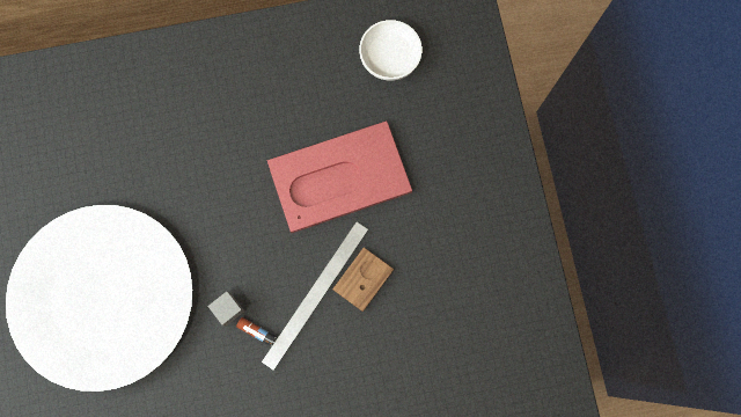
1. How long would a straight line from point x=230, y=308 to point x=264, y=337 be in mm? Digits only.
55
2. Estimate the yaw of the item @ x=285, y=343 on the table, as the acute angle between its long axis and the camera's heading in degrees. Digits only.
32
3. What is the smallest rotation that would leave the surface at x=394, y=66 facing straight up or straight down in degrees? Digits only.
0
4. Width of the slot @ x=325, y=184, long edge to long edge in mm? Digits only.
43
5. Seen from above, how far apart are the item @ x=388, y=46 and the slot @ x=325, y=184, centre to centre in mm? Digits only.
200
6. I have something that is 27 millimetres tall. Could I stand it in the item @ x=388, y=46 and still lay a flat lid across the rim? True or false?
false
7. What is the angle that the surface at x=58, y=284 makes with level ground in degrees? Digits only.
2
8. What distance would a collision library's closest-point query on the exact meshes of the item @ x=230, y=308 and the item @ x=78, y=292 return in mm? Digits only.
22
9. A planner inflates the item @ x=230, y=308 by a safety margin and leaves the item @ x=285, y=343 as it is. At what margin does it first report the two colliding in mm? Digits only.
54
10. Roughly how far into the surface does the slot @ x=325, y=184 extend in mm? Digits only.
8
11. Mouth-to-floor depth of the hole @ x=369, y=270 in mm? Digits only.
3
